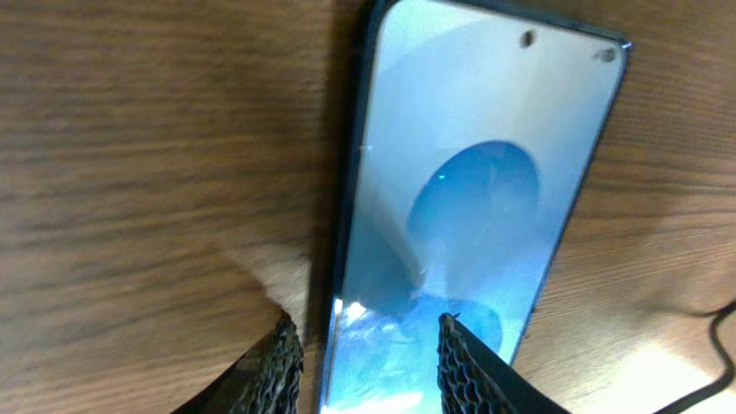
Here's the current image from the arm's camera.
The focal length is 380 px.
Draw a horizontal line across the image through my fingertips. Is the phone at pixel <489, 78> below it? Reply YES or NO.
NO.
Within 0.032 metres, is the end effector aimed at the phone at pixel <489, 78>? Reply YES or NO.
NO.
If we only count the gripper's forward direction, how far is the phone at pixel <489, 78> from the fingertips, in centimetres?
1.2 centimetres.
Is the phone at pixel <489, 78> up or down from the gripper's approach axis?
Up.
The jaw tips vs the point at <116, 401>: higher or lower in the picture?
Higher.
